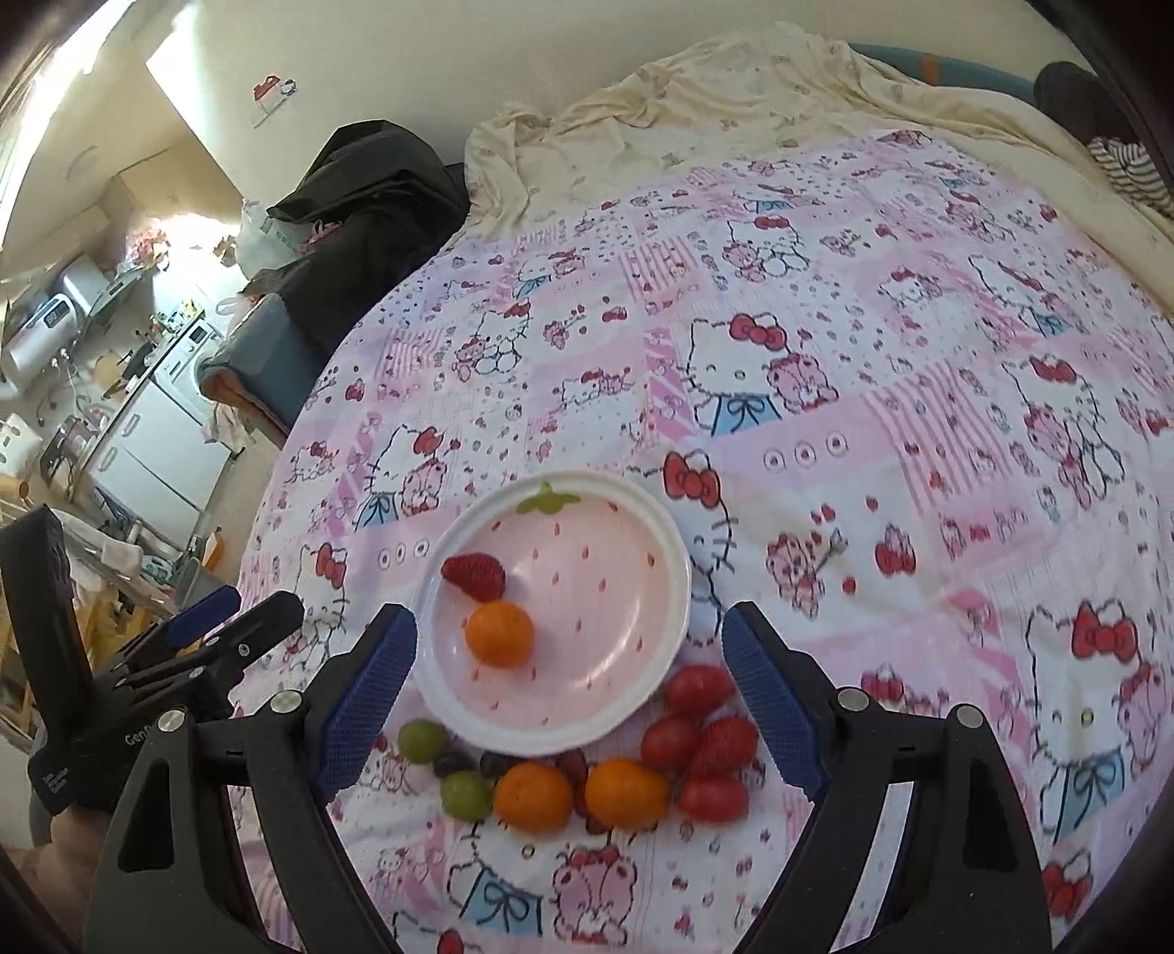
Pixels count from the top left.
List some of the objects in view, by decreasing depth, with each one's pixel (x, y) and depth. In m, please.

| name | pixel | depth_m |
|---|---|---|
| white plastic bag | [263, 242] | 0.836 |
| white plastic bag | [235, 307] | 0.761 |
| red strawberry | [479, 575] | 0.302 |
| pink strawberry plate | [601, 571] | 0.302 |
| orange fruit | [500, 633] | 0.264 |
| green grape | [420, 741] | 0.244 |
| dark blueberry | [449, 762] | 0.237 |
| dark blueberry | [492, 765] | 0.229 |
| green grape | [465, 795] | 0.216 |
| red tomato | [694, 690] | 0.207 |
| orange fruit | [533, 798] | 0.196 |
| red tomato | [670, 744] | 0.193 |
| red strawberry | [728, 743] | 0.181 |
| orange fruit | [625, 794] | 0.180 |
| red tomato | [715, 800] | 0.168 |

